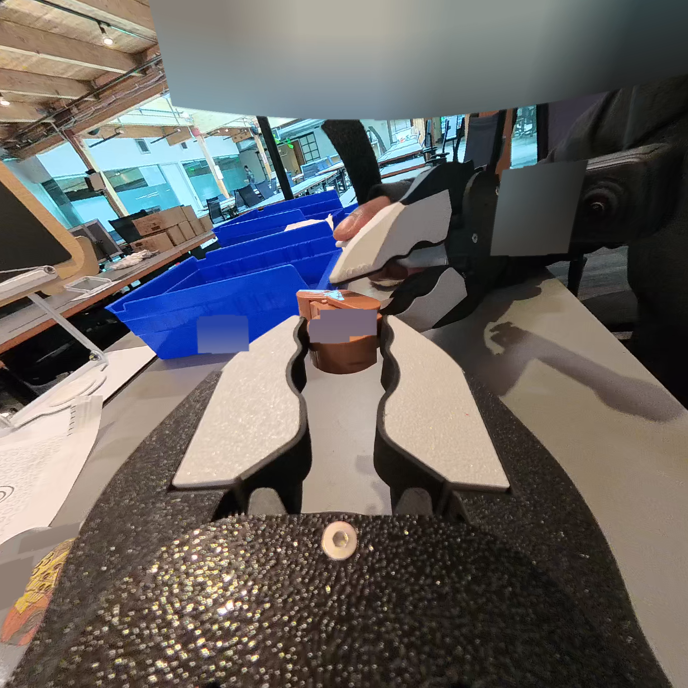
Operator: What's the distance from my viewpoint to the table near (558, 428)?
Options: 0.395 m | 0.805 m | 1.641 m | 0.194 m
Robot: 0.194 m
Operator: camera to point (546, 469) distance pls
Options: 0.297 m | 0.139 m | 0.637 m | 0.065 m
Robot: 0.065 m
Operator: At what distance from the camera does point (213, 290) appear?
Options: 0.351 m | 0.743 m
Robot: 0.351 m
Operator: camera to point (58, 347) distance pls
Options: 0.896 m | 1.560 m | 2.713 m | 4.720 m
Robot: 1.560 m
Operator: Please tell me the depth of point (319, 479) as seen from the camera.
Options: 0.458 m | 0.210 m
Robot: 0.210 m
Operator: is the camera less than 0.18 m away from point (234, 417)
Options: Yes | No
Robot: Yes
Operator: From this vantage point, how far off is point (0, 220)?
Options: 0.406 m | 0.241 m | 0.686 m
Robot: 0.406 m
